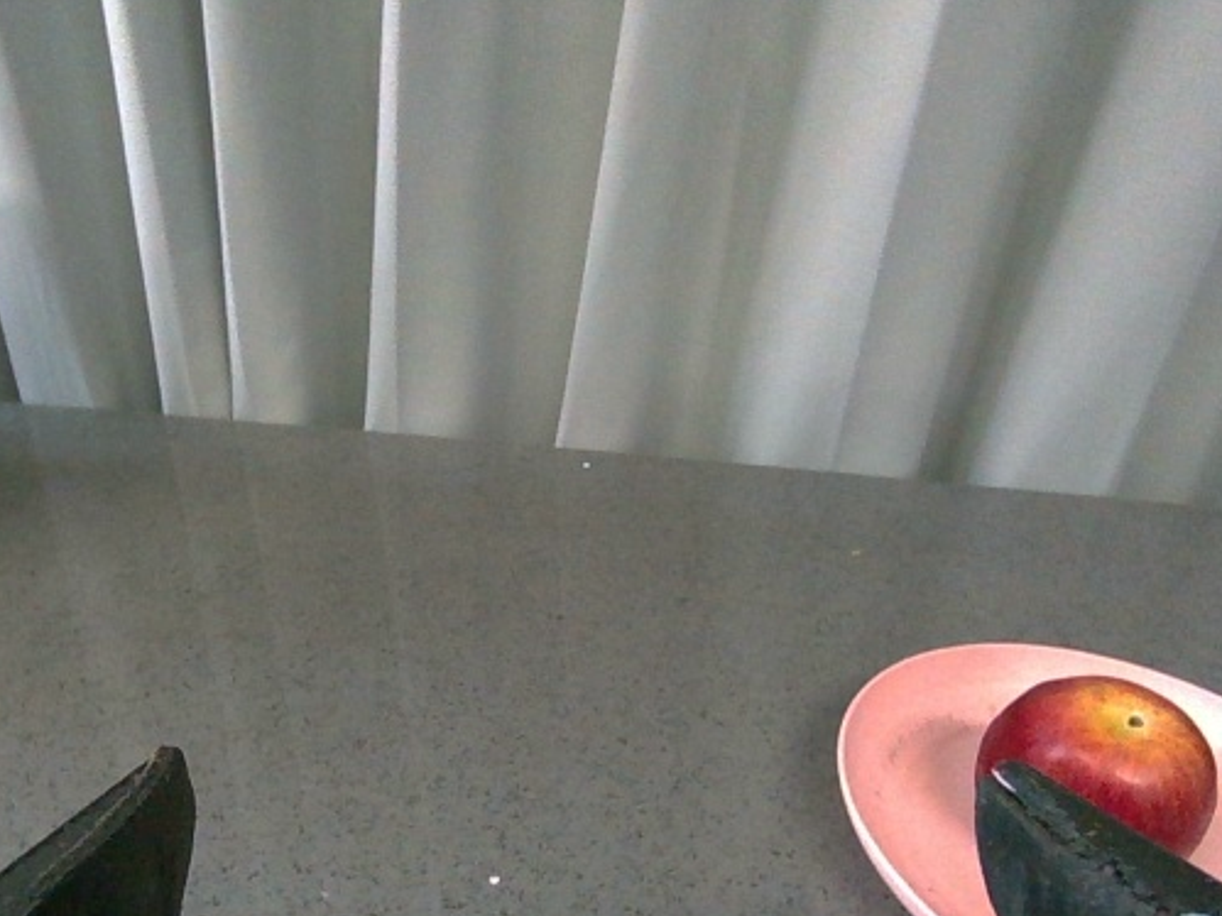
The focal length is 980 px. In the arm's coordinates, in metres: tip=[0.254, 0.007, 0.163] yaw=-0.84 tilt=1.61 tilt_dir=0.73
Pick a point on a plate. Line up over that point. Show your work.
Plate: pixel (914, 723)
Going straight down, the gripper lands: below the image
Error right in the image ≈ 0.199 m
Error up in the image ≈ 0.296 m
Image right, in the arm's axes = (cos(yaw), sin(yaw)) = (cos(-0.84), sin(-0.84)) = (0.667, -0.745)
Image up, in the arm's axes = (-sin(yaw), cos(yaw)) = (0.745, 0.667)
Move = error right × image right + error up × image up = 0.199 × (0.667, -0.745) + 0.296 × (0.745, 0.667) = (0.353, 0.049) m
New position = tip + move = (0.254, 0.007) + (0.353, 0.049) = (0.607, 0.056) m
Length of the move = √(0.353² + 0.049²) = 0.356 m
Already lined up (within 0.02 m)? 0.356 ≥ 0.02, so no
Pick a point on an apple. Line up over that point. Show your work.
Apple: pixel (1105, 735)
Going straight down, the gripper lands: below the image
Error right in the image ≈ 0.226 m
Error up in the image ≈ 0.213 m
Image right, in the arm's axes = (cos(yaw), sin(yaw)) = (cos(-0.84), sin(-0.84)) = (0.667, -0.745)
Image up, in the arm's axes = (-sin(yaw), cos(yaw)) = (0.745, 0.667)
Move = error right × image right + error up × image up = 0.226 × (0.667, -0.745) + 0.213 × (0.745, 0.667) = (0.309, -0.026) m
New position = tip + move = (0.254, 0.007) + (0.309, -0.026) = (0.563, -0.019) m
Length of the move = √(0.309² + (-0.026)²) = 0.310 m
Already lined up (within 0.02 m)? 0.310 ≥ 0.02, so no
